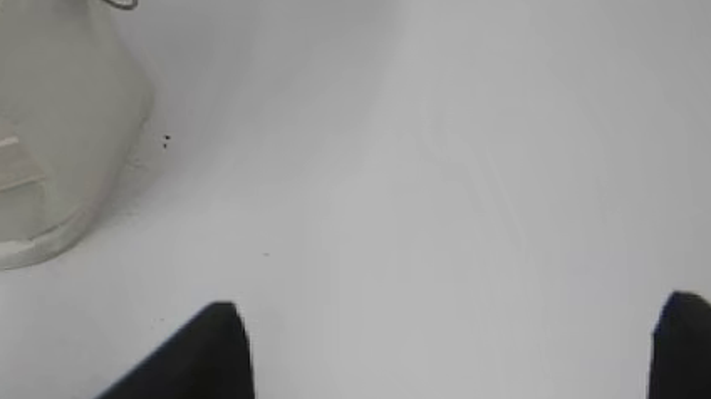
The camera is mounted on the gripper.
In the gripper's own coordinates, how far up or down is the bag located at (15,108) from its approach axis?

down 3.3 centimeters

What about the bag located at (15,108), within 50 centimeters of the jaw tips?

yep

